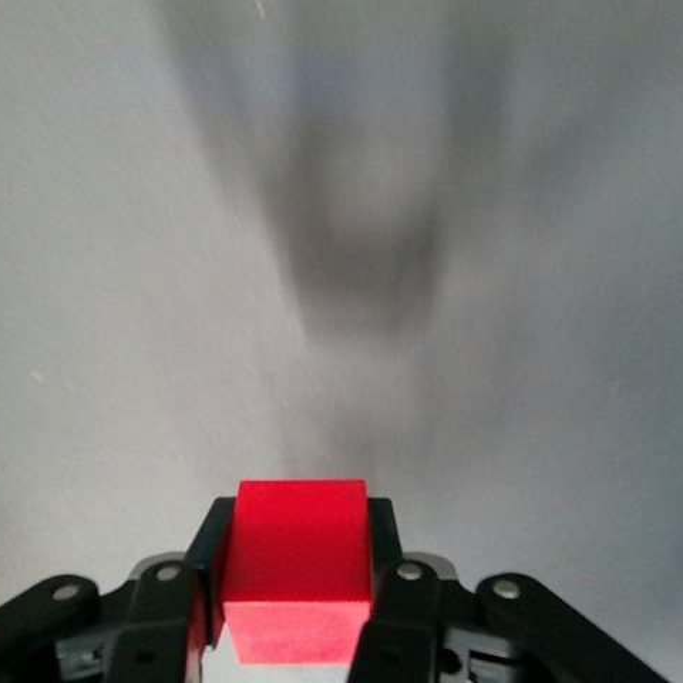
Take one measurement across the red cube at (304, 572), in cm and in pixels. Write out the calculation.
True span ~ 3.5 cm
Edges: (219, 572), (373, 572)
Apparent span = 373 - 219 = 154 px
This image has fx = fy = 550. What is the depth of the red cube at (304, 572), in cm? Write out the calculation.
Depth = focal length * true span / apparent span = 550 * 3.5 / 154 = 12.5 cm
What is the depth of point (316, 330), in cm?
19.7
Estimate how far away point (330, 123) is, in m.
0.153
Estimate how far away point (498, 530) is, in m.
0.262
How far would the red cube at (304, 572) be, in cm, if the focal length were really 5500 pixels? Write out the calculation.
Depth = focal length * true span / apparent span = 5500 * 3.5 / 154 = 125.0 cm
